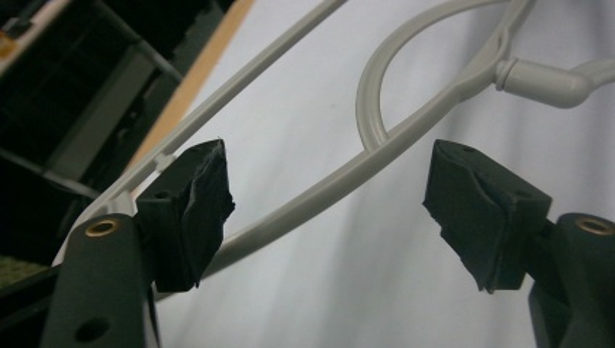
Depth to point [287, 277], please.
23.4 cm.
Which of point [112, 28] and point [376, 36] is the camera farther from?
Point [112, 28].
the depth at point [116, 112]?
156.5 cm.
